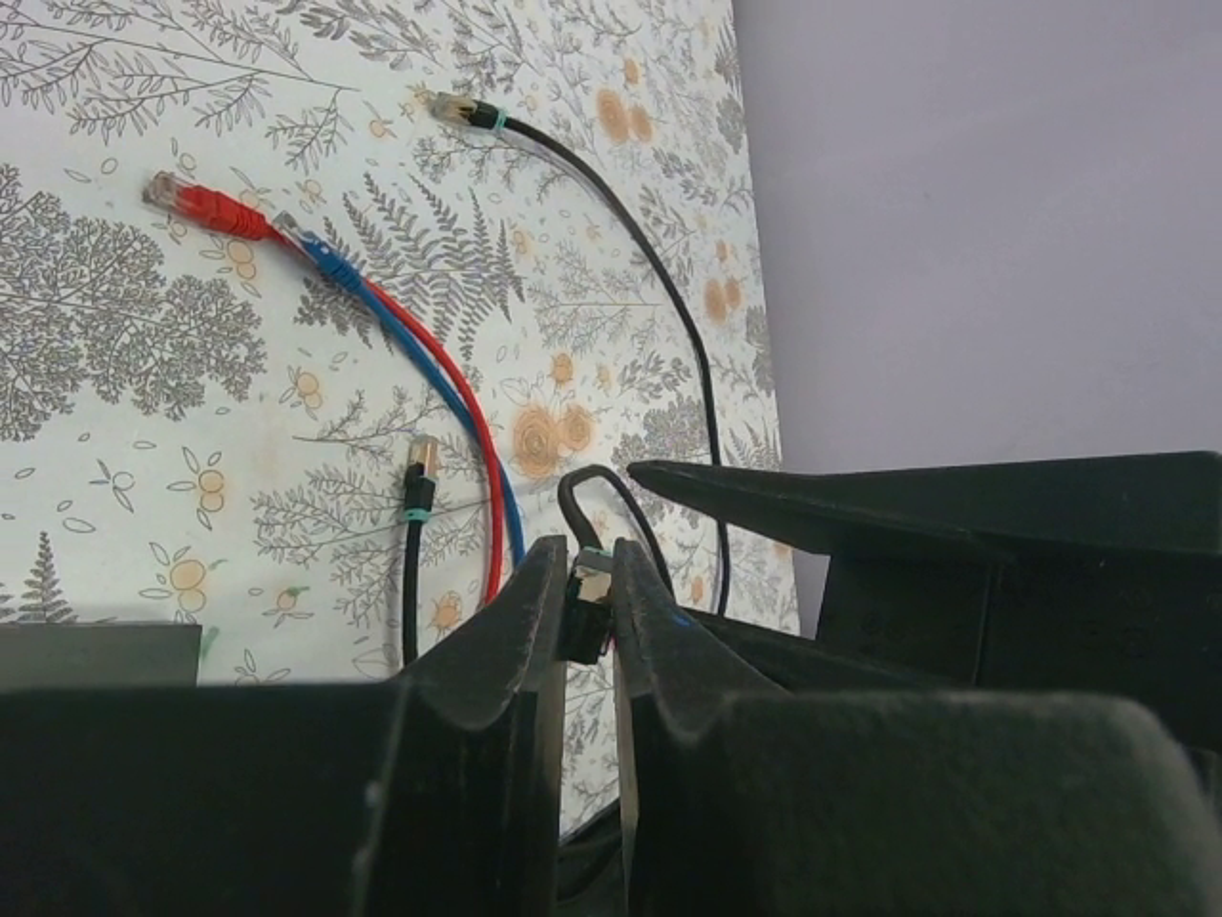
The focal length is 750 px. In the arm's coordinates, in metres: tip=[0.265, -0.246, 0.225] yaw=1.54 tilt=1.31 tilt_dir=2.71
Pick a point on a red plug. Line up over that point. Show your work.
Red plug: pixel (201, 205)
Where the gripper would land: (115, 584)
Offset right in the image ≈ 0.004 m
Offset up in the image ≈ 0.144 m
Image right, in the arm's axes = (cos(yaw), sin(yaw)) = (cos(1.54), sin(1.54)) = (0.031, 1.000)
Image up, in the arm's axes = (-sin(yaw), cos(yaw)) = (-1.000, 0.031)
Move = offset right × image right + offset up × image up = 0.004 × (0.031, 1.000) + 0.144 × (-1.000, 0.031) = (-0.144, 0.008) m
New position = tip + move = (0.265, -0.246) + (-0.144, 0.008) = (0.121, -0.238) m
Length of the move = √((-0.144)² + 0.008²) = 0.144 m
Lined up before moving (within 0.02 m)? 0.144 ≥ 0.02, so no
